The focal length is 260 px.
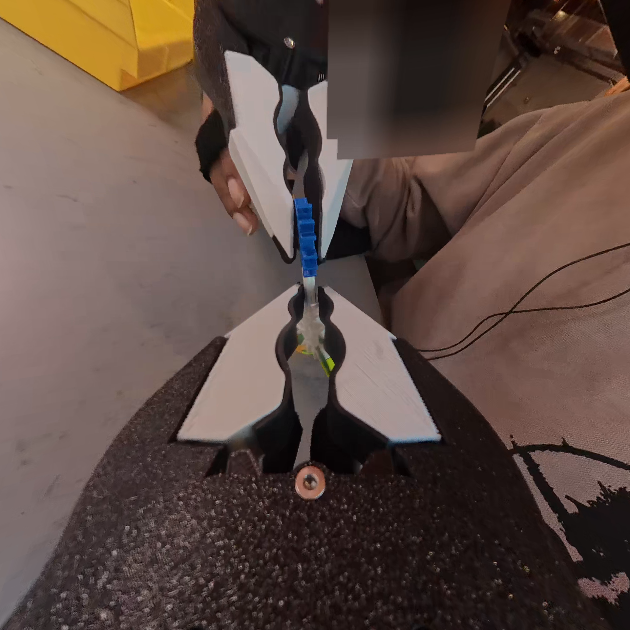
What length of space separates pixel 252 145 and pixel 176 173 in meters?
0.189

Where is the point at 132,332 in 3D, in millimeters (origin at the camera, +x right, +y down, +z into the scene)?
(-115, 11, 167)

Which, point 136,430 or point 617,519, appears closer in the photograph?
point 136,430

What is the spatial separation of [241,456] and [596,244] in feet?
0.919

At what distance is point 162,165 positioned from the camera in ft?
0.857

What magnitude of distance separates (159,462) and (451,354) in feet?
0.828

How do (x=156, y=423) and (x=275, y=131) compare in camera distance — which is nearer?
(x=156, y=423)

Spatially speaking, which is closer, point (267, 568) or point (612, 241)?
point (267, 568)

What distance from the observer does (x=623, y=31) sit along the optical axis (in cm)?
281.4

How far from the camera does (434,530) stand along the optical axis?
4.6cm

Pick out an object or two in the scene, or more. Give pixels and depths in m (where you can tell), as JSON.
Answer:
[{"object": "yellow bin", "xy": [102, 41], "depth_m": 0.248}, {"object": "white connector", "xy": [310, 332], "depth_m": 0.145}, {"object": "white rod", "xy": [309, 284], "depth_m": 0.130}, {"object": "table", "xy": [85, 239], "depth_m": 0.182}, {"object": "black cord", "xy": [511, 312]}, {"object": "brown hoodie", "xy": [511, 239], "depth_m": 0.246}]

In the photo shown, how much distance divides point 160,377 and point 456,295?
266 mm

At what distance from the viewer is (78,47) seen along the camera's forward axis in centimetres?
25.4

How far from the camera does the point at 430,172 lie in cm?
32.9

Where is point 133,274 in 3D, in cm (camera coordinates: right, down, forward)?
(-12.9, -2.9, 18.7)

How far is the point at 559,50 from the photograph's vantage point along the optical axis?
13.505 ft

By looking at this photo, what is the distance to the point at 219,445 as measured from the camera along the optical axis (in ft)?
0.206

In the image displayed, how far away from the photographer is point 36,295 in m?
0.150
